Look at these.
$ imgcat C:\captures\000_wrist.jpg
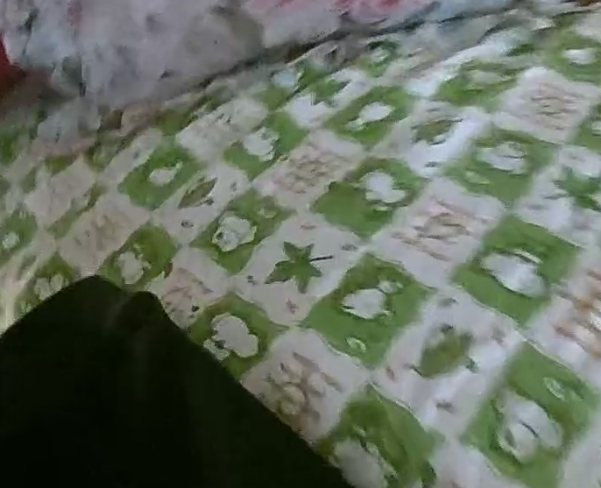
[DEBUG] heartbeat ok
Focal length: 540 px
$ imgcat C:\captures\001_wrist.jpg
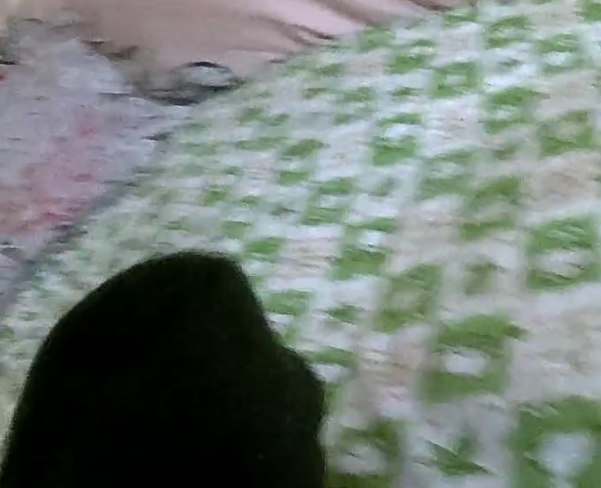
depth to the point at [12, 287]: 0.583 m.
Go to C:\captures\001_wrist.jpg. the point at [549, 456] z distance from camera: 0.147 m.
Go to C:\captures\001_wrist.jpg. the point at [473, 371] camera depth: 0.194 m.
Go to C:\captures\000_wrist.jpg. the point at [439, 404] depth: 0.174 m.
